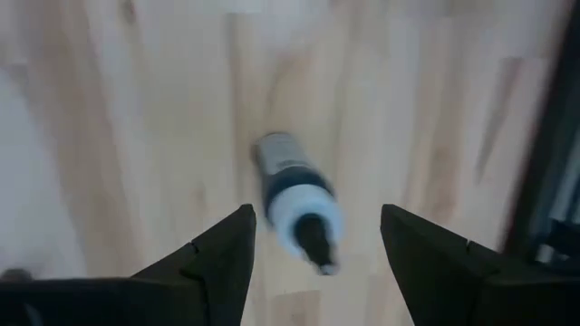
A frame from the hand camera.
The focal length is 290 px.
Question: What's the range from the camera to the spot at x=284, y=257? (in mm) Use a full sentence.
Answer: From the viewpoint of this photo, the spot at x=284, y=257 is 234 millimetres away.

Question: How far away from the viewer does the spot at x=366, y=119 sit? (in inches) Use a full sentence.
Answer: The range from the camera to the spot at x=366, y=119 is 8.2 inches.

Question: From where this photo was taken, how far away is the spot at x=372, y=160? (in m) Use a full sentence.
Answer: From where the picture was taken, the spot at x=372, y=160 is about 0.220 metres away.

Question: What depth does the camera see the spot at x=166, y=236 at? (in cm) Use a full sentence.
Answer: The spot at x=166, y=236 lies at roughly 20.9 centimetres from the camera.

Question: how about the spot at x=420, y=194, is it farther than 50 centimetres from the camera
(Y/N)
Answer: N

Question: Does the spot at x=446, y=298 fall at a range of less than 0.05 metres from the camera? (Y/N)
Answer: N

